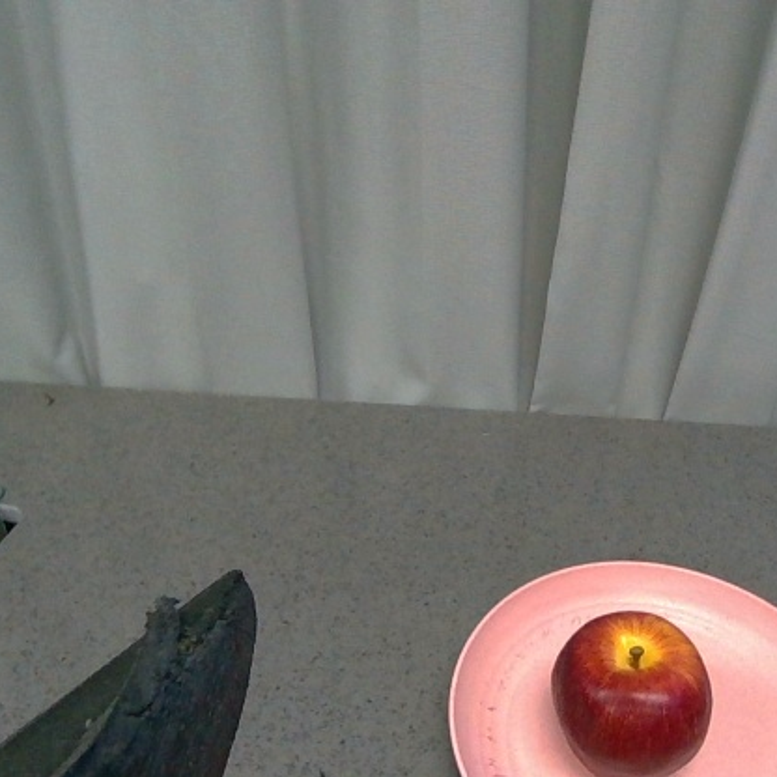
<question>Depth to the apple at pixel (632, 699), please. (Unit: centimeters) Answer in JSON.</question>
<answer>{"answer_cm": 34.2}</answer>
<question>how wide the apple at pixel (632, 699) is? (Unit: centimeters) Answer in JSON.</question>
<answer>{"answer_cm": 7.3}</answer>
